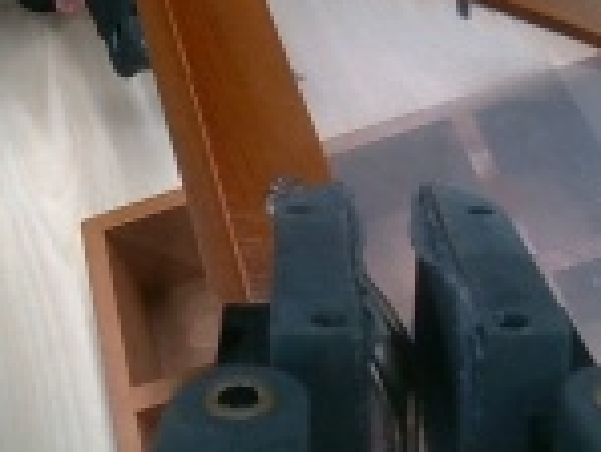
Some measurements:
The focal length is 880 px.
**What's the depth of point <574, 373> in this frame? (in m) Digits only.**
0.077

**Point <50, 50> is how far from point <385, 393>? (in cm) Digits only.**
34.1

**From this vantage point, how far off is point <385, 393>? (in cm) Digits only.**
9.8

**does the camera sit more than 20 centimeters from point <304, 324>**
no

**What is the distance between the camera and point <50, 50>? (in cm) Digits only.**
40.0

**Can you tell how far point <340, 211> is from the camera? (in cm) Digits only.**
10.1

